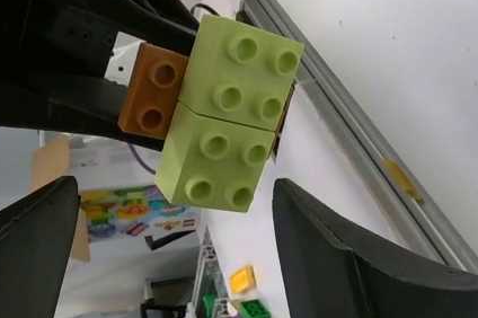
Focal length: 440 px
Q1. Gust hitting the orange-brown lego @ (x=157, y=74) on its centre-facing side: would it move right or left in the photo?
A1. left

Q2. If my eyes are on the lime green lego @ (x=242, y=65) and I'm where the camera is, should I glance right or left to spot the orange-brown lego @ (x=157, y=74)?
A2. left

